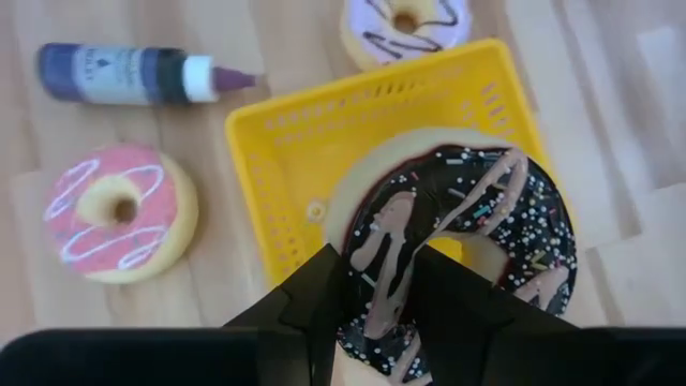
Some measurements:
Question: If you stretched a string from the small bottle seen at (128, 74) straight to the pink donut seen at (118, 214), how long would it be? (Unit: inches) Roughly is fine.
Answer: 3 inches.

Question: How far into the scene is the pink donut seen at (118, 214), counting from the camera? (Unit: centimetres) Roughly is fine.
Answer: 20 centimetres.

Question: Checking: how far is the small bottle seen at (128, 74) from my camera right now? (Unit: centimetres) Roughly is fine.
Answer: 19 centimetres.

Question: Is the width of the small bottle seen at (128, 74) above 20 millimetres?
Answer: Yep.

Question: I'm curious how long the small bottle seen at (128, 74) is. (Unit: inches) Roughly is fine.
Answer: 5 inches.

